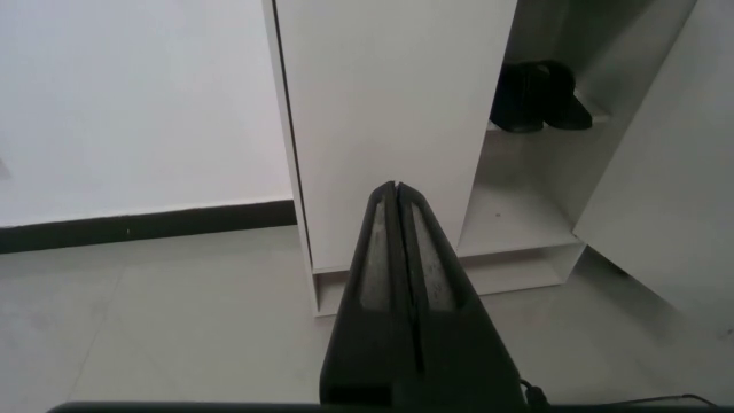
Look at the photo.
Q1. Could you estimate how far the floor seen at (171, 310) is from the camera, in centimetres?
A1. 81.3 centimetres.

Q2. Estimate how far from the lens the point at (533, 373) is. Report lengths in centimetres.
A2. 71.8 centimetres.

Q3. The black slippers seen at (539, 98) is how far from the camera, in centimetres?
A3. 67.4 centimetres.

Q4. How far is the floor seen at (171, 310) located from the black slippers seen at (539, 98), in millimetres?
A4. 863 millimetres.

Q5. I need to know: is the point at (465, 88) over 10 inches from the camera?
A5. Yep.

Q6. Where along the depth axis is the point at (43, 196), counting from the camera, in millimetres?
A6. 842 millimetres.

